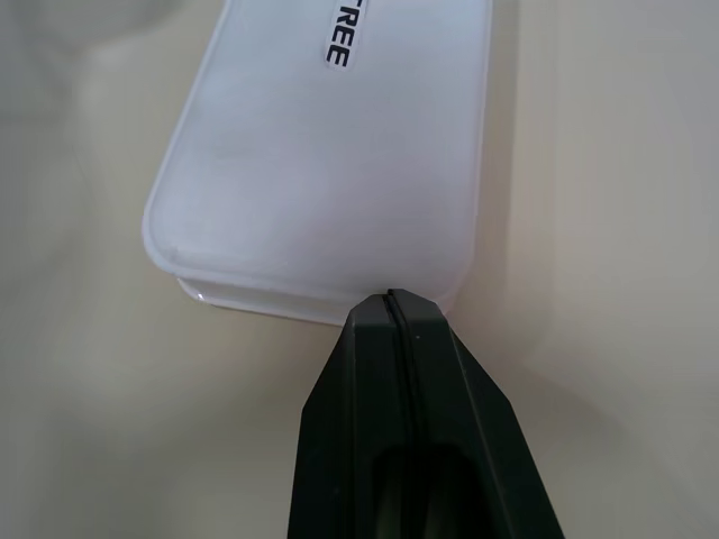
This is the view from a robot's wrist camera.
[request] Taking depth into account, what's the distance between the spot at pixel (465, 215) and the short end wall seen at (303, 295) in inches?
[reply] 1.6 inches
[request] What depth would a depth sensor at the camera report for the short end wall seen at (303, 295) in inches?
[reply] 3.7 inches
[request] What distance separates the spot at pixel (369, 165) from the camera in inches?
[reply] 4.0 inches
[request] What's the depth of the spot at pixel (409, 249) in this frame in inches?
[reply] 3.8 inches
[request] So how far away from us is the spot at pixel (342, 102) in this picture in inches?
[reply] 4.2 inches
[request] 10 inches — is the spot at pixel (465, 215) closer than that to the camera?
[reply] yes
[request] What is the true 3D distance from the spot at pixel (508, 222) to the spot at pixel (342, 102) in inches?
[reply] 2.2 inches
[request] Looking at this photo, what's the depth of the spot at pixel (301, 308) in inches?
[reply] 4.0 inches
